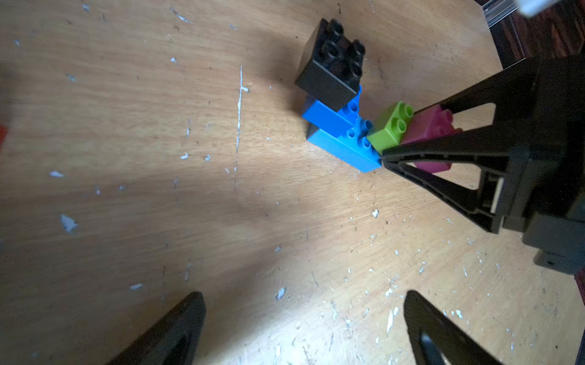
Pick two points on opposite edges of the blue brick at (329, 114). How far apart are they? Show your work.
Real size ~ 3.7 cm
Edge pixels: (306, 119), (358, 109)
Size in pixels = sqrt((358 - 306)**2 + (119 - 109)**2) = 53 px
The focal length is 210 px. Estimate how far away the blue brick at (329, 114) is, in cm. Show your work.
Distance from the camera = focal length * real size / size in pixels = 210 * 3.7 / 53 = 14.7 cm
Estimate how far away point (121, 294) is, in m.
0.093
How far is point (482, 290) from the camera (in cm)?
24.9
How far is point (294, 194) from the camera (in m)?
0.148
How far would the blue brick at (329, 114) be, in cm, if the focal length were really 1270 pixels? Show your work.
Distance from the camera = focal length * real size / size in pixels = 1270 * 3.7 / 53 = 88.7 cm
